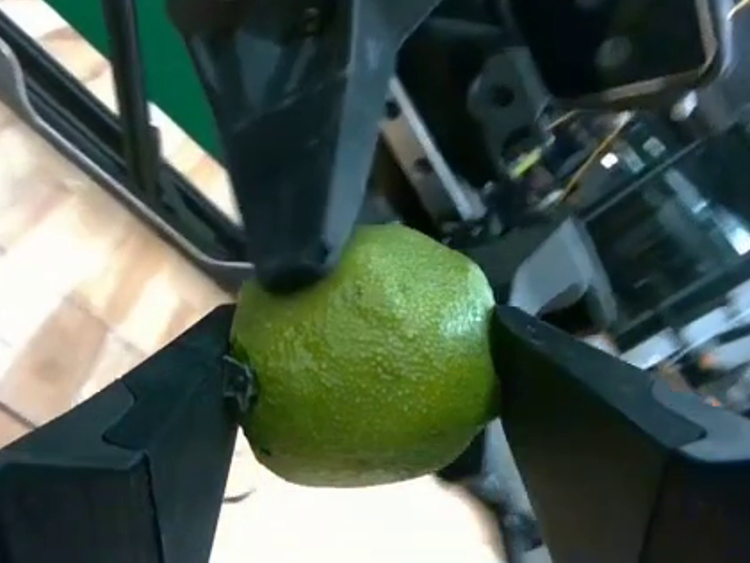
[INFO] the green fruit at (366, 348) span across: 1.4 inches
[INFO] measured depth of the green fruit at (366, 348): 3.2 inches
